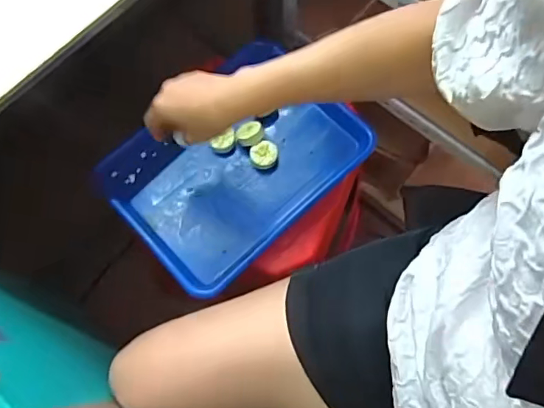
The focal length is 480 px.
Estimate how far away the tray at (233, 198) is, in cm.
68.8
